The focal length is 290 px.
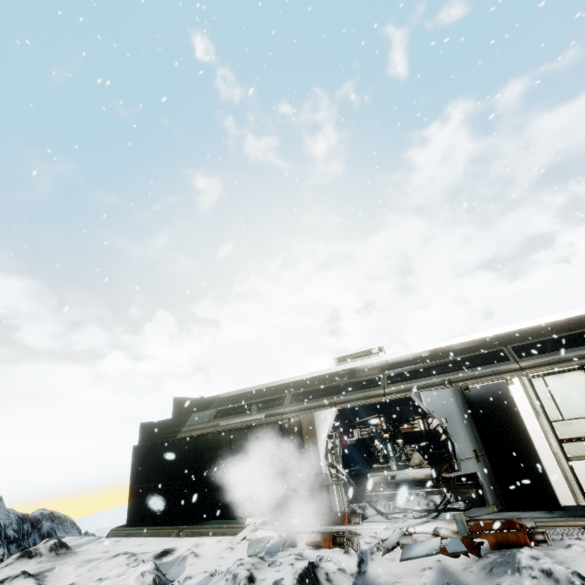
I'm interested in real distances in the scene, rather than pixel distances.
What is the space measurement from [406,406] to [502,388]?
29.4ft

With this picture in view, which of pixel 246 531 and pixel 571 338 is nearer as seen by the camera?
pixel 246 531

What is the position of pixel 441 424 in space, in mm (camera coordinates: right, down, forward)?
(3705, 3295, 7297)

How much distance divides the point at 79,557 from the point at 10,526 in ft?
12.5

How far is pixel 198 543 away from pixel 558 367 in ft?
35.3

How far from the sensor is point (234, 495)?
31.7 feet

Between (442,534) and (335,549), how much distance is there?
7.53ft

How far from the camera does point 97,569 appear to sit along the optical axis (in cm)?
766

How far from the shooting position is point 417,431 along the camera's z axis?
1515 centimetres

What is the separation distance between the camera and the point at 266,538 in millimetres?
7477

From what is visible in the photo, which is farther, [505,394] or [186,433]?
[186,433]

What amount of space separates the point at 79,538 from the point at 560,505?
1537 cm

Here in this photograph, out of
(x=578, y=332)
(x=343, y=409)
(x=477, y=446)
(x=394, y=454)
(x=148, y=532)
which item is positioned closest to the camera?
(x=477, y=446)

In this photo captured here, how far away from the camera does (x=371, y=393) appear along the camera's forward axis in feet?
30.3

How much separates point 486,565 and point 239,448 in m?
7.36

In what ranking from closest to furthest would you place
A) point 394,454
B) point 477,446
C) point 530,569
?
point 530,569
point 477,446
point 394,454

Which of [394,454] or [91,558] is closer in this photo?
[91,558]

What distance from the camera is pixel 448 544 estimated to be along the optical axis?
5527mm

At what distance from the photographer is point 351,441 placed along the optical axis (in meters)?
17.5

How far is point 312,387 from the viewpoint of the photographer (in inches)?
470

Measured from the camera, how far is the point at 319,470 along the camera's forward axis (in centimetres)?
841

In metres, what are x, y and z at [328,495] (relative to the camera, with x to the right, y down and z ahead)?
(1.05, 5.90, 8.49)

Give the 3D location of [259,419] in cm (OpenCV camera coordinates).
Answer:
(-121, 458, 1058)
